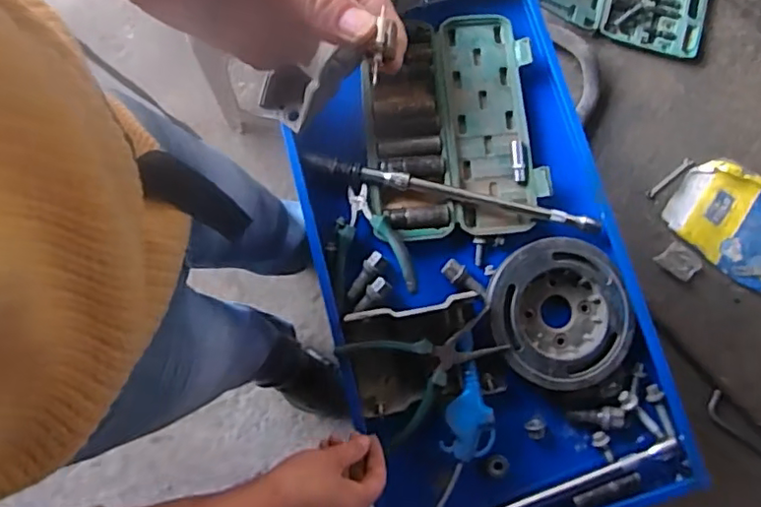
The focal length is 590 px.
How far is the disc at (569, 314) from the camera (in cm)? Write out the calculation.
Endpoints: (562, 237), (562, 392)
Real size ≈ 17.8 cm
Size in the image = 392 - 237 = 155 px
Depth = focal length · real size / size in the image = 590 · 17.8 / 155 = 67.8 cm
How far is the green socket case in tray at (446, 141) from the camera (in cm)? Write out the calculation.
Endpoints: (472, 15), (472, 236)
Real size ≈ 27.6 cm
Size in the image = 236 - 15 = 221 px
Depth = focal length · real size / size in the image = 590 · 27.6 / 221 = 73.7 cm
